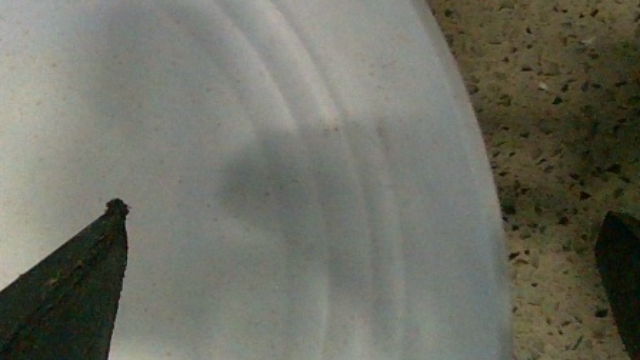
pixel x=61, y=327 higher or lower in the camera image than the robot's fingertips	lower
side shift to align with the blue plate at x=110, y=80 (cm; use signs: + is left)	4.9
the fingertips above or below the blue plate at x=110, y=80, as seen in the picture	below
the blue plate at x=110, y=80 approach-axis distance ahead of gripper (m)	0.029
